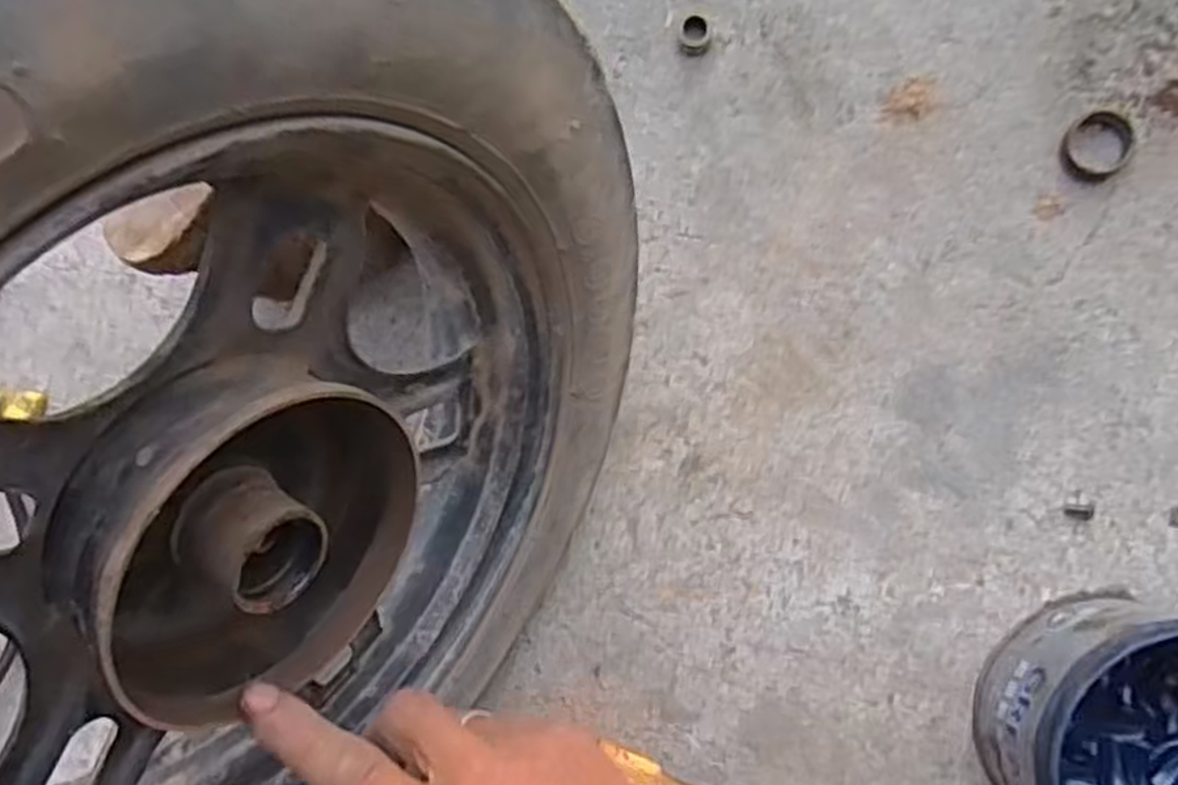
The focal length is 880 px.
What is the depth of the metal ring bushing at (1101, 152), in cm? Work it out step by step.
Opposite edges: (1058, 146), (1135, 146)
Real size ≈ 3.8 cm
Size in pixels = 1135 - 1058 = 77 px
Depth = focal length * real size / size in pixels = 880 * 3.8 / 77 = 43.4 cm
